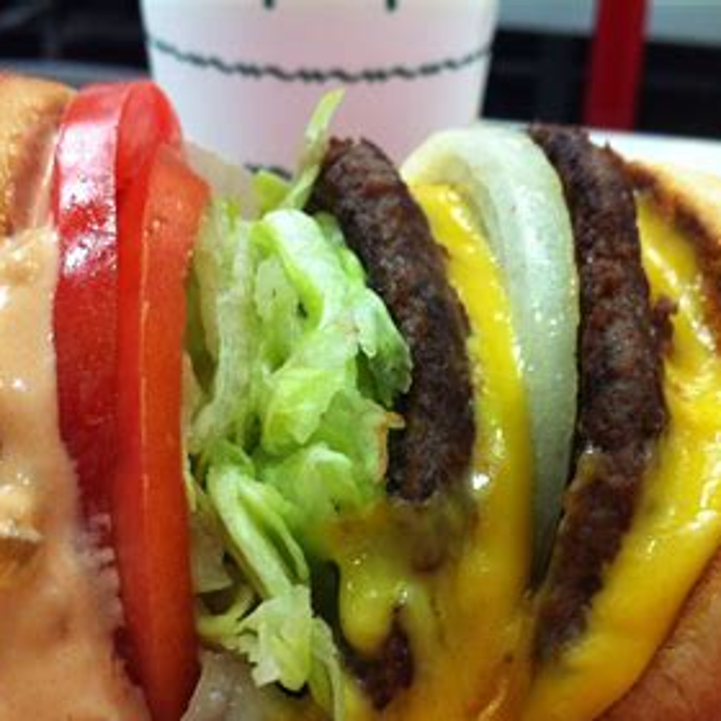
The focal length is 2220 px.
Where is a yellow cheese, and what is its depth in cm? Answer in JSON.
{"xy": [472, 572], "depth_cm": 23.5}
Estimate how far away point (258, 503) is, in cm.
23.3
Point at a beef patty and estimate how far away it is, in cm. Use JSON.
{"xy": [601, 379], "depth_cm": 23.6}
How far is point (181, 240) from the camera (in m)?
0.241
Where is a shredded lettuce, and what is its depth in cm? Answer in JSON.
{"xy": [287, 423], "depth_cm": 23.4}
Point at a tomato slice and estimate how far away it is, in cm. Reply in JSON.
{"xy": [130, 361], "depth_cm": 22.9}
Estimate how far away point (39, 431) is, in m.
0.226
